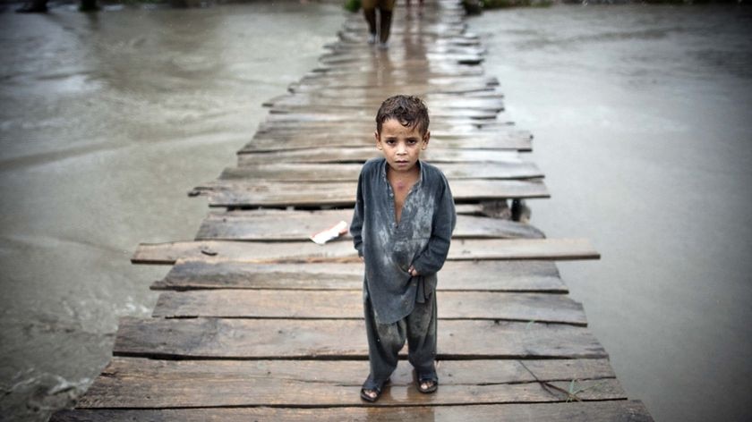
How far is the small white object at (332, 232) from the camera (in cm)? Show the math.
Edges: (312, 242), (348, 223)
Actual size ≈ 18.6 cm
Size in pixels = sqrt((348 - 312)^2 + (242 - 223)^2) = 41 px
Focal length ≈ 510 px
Depth = focal length * actual size / size in pixels = 510 * 18.6 / 41 = 231.4 cm
